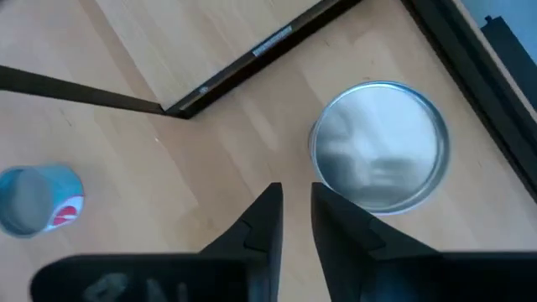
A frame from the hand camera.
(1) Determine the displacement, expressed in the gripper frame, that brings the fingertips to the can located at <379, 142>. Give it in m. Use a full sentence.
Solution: I can touch the can located at <379, 142> with my fingertips by moving 0.048 m to the right, 0.009 m up and 0.039 m forward.
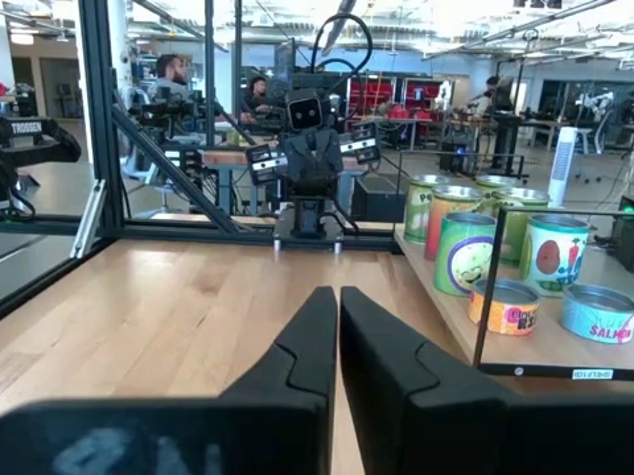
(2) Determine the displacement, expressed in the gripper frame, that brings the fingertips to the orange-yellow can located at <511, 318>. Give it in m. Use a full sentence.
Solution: I can touch the orange-yellow can located at <511, 318> with my fingertips by moving 0.188 m to the right, 0.161 m down and 0.254 m forward.
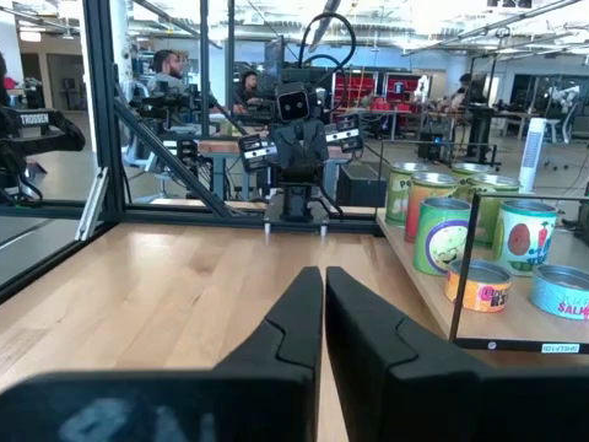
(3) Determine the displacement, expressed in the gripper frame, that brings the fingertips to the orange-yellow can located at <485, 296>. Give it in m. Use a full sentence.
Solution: I can touch the orange-yellow can located at <485, 296> with my fingertips by moving 0.187 m to the right, 0.160 m down and 0.252 m forward.
